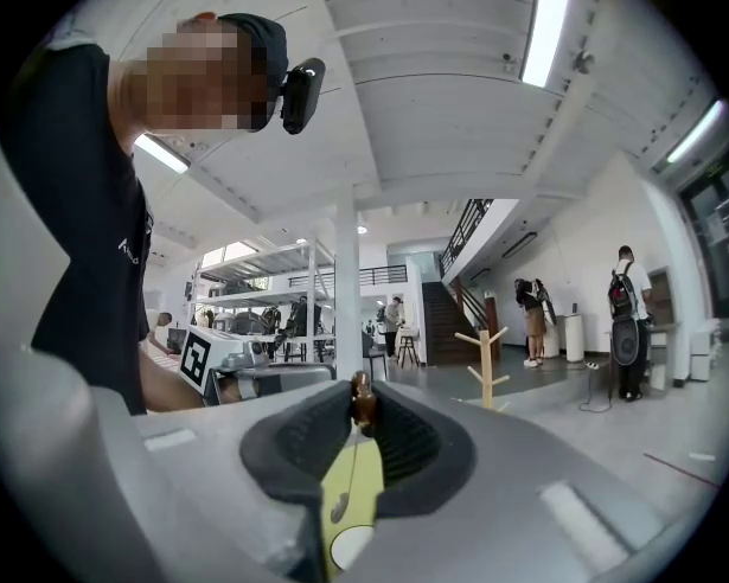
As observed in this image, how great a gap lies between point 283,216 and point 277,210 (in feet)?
0.672

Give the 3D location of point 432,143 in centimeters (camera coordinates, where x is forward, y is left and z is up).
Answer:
(160.0, -75.8, 165.2)

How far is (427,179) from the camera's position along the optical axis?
208.2 cm

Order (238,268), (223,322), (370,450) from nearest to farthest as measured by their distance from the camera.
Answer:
(370,450), (223,322), (238,268)

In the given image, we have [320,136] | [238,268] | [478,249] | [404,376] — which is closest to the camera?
[320,136]

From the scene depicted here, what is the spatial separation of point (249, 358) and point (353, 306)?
1.713 meters

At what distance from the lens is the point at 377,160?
1.865 metres

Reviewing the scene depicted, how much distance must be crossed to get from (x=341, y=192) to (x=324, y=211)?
1.224 feet

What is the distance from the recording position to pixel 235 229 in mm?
2776

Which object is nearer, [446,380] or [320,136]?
[320,136]

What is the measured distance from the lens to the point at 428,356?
355.2 cm

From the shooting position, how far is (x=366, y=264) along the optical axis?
807.7 centimetres

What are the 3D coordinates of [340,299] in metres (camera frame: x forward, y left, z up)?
(1.957, 0.262, -0.085)

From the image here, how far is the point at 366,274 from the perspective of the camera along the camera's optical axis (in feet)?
26.665

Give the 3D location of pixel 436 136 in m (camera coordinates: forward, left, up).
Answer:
(1.500, -0.783, 1.672)

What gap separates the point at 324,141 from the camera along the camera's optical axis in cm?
158.4

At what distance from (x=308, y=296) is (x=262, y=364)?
4.374ft

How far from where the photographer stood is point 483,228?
3.322 meters

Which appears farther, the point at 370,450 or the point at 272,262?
the point at 272,262

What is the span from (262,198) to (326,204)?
3.405 feet

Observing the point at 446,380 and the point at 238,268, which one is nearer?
the point at 238,268

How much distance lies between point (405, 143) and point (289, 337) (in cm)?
232.5

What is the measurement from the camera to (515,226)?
304.6 centimetres
